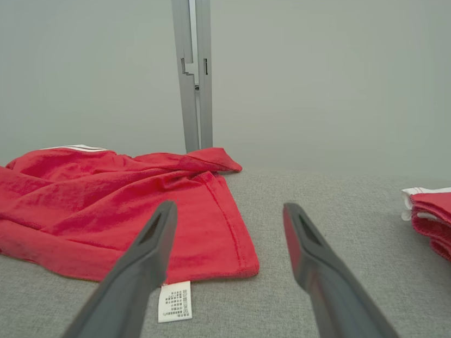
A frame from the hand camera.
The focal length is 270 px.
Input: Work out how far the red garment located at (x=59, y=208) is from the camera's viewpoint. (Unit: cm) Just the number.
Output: 28.8
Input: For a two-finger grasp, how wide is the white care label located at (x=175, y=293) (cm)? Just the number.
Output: 2.6
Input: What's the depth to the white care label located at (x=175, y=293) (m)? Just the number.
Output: 0.217
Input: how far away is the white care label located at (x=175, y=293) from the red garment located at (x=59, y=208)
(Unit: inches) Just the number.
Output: 6.6
